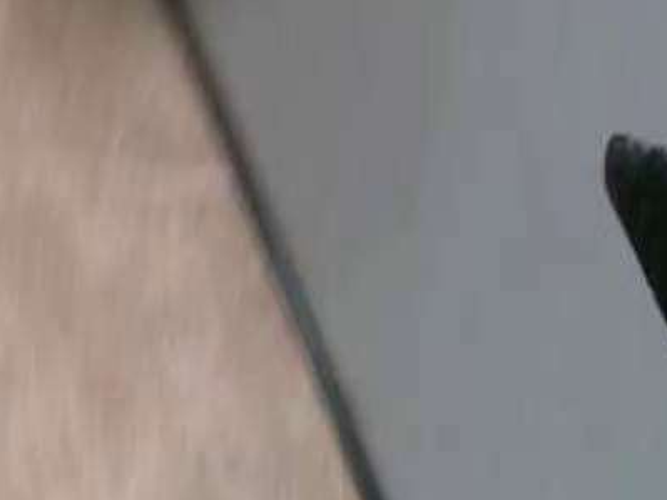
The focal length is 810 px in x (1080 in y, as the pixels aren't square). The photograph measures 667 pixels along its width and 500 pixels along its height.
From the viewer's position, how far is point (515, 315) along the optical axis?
1.932ft

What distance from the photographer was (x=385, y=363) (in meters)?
0.643

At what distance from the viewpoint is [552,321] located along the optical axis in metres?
0.577

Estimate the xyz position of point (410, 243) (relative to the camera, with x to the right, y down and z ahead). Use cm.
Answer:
(5.2, -0.5, 62.2)

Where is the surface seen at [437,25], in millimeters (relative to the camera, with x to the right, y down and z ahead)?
(71, -121, 592)

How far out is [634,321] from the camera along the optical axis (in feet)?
1.812

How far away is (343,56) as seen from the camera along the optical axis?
0.631m

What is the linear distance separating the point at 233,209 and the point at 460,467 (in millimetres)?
238

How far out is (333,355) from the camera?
665 millimetres

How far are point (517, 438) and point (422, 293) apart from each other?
0.318 feet

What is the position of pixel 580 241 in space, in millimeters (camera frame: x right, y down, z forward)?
(154, -6, 562)

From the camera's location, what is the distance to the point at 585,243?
560mm

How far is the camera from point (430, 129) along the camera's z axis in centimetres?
60.4

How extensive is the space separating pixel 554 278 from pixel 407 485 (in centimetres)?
16.7

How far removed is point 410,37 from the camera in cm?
60.3
